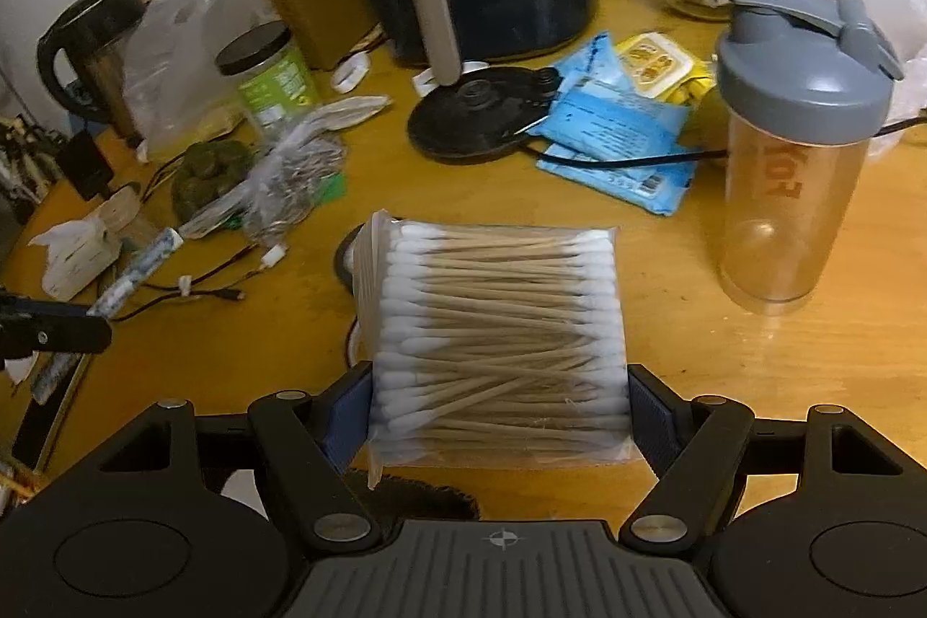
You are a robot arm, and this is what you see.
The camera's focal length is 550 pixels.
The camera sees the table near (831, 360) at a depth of 10in.
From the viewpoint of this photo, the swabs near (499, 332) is 5in away.
